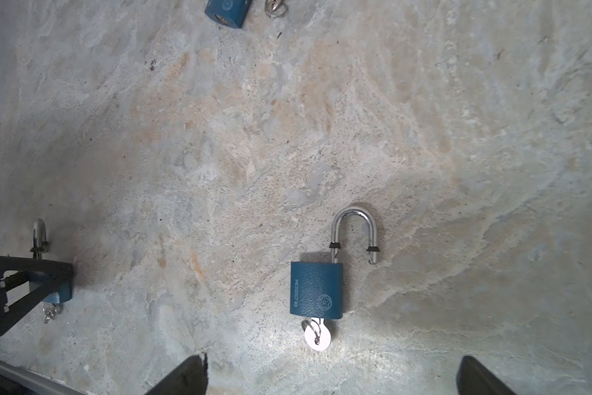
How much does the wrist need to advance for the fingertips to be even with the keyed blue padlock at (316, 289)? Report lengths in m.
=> Approx. 0.076 m.
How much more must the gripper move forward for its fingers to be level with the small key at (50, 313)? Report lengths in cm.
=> Approx. 16.9 cm.
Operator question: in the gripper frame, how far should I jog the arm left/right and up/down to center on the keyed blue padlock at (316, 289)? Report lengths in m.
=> 0.004 m to the left / 0.028 m down.
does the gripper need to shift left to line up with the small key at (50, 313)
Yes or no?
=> Yes.
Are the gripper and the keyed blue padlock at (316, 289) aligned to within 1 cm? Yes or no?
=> No.
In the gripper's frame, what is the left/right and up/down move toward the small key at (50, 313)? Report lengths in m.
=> 0.320 m to the left / 0.134 m down.
